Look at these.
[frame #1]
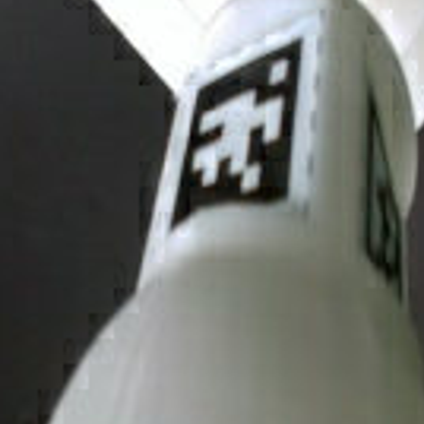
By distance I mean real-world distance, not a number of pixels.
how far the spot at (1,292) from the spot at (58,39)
About 0.113 m.
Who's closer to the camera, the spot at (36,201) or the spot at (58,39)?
The spot at (58,39).
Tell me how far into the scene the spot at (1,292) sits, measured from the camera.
About 0.295 m.
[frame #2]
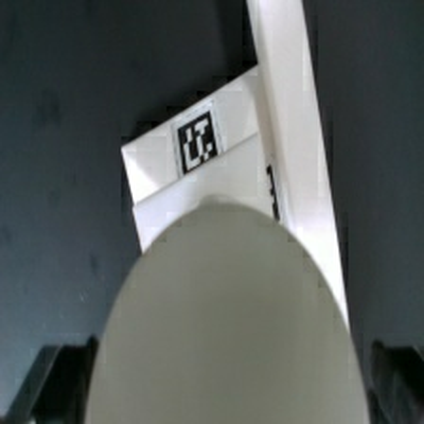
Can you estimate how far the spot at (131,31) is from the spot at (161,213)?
About 0.083 m.
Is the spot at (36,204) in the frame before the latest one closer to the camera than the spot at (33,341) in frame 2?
No.
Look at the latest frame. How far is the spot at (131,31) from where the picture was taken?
About 0.176 m.
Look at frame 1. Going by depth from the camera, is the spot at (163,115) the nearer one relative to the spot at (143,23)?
No.
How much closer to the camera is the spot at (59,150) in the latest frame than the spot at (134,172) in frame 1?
0.069 m.
